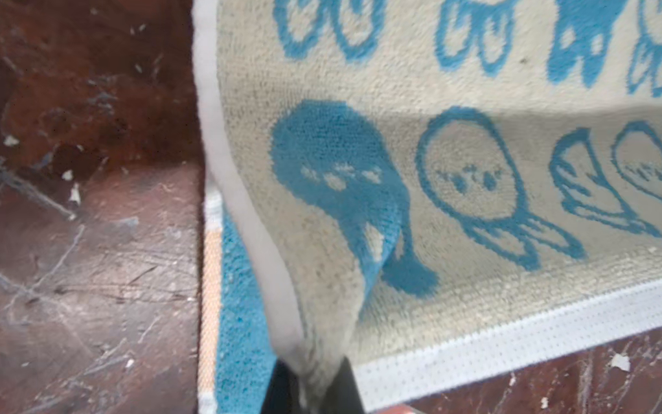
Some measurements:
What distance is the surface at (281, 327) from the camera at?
9.4 centimetres.

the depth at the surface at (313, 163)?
12.5 centimetres.

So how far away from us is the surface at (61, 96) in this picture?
10.9 centimetres.

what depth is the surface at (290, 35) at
12.3 centimetres.

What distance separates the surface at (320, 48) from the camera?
12.9 centimetres.

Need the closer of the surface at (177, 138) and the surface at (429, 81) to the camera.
The surface at (177, 138).

